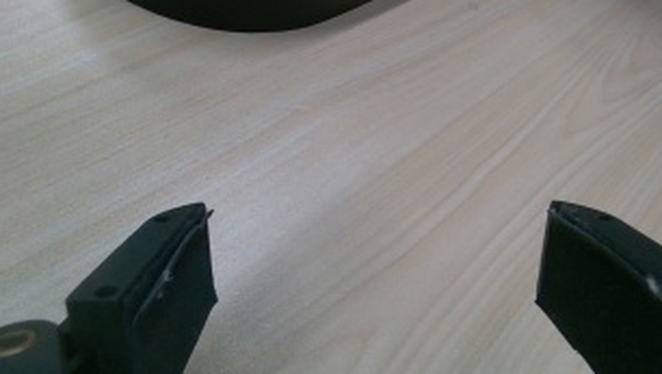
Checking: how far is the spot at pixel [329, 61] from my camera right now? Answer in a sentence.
The depth of the spot at pixel [329, 61] is 195 millimetres.
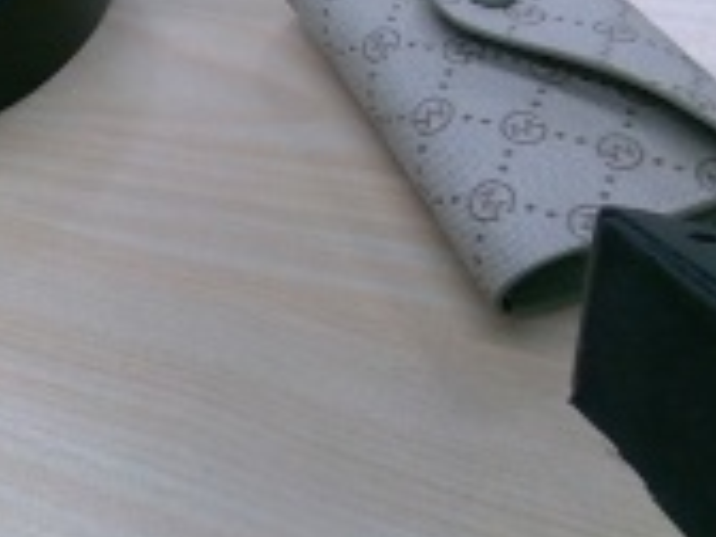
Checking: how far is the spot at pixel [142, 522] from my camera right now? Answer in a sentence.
The depth of the spot at pixel [142, 522] is 159 millimetres.
